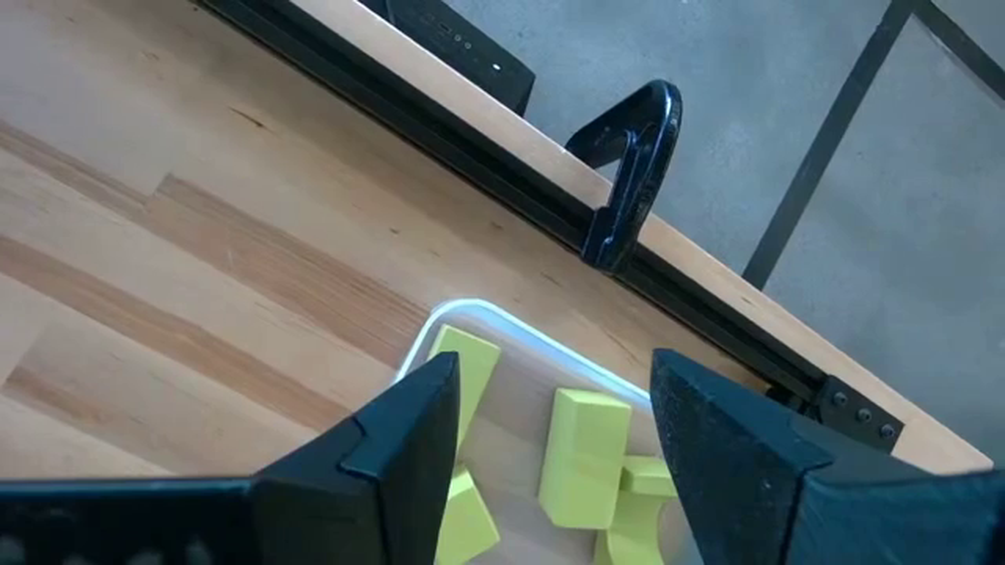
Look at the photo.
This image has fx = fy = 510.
Input: Tell me how wide the light green block at (591, 416) is.
Output: about 0.039 meters
Input: Okay, and how long is the light green block at (591, 416)?
Output: about 0.066 meters
